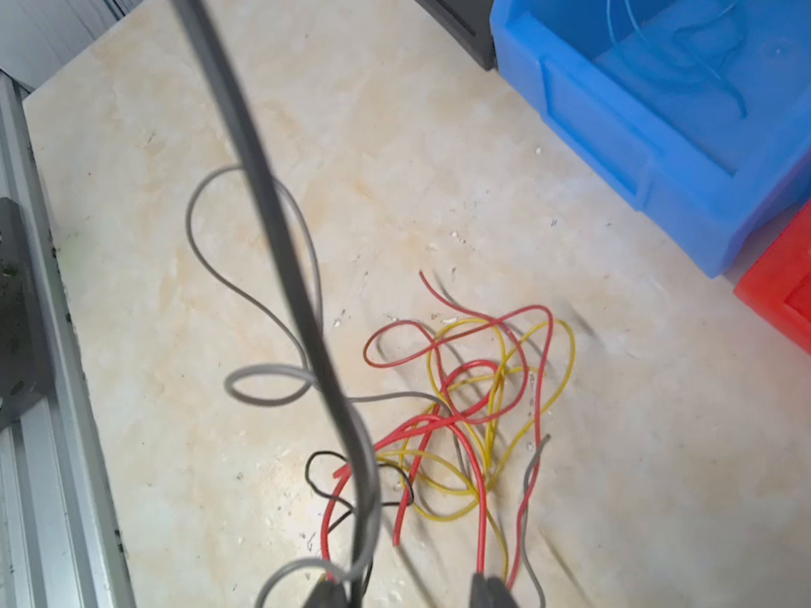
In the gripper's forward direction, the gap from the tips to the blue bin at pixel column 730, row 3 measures 24 cm.
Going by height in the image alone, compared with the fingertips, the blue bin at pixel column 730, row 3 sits higher.
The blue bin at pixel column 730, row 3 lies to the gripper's right.
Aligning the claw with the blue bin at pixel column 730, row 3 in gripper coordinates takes 17 cm right and 11 cm up.
